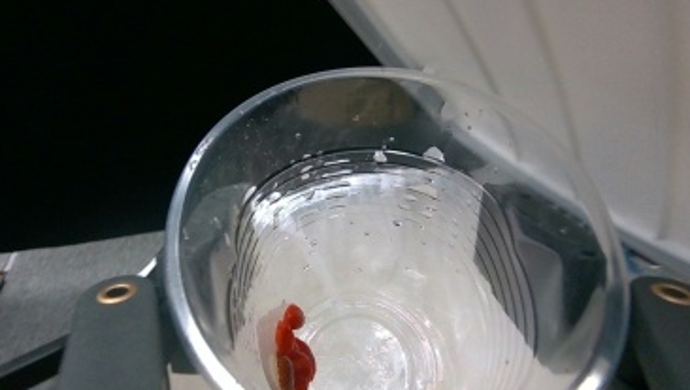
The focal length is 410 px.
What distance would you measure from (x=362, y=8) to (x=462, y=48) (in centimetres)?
5.0

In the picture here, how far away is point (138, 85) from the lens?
1.857 feet

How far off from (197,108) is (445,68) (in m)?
0.53

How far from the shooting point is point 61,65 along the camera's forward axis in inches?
19.91

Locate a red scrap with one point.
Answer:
[293, 355]

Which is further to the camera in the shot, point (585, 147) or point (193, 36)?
point (193, 36)

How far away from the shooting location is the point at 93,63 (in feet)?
1.71

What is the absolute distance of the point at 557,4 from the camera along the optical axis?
10.1 cm

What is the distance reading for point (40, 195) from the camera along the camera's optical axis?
62.4 centimetres

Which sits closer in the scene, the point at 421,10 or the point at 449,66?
the point at 421,10

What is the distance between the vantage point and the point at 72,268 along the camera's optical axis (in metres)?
1.22

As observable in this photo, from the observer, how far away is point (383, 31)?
0.18 metres

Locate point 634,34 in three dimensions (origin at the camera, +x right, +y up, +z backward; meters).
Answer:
(0.063, 0.035, -0.091)

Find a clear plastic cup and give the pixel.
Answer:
(393,270)

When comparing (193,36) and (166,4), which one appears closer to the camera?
(166,4)

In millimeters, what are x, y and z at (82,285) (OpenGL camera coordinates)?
(-774, -267, -1172)

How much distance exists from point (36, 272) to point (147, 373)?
1482 mm

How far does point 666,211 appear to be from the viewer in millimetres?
141

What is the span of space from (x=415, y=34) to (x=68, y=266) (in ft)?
4.59
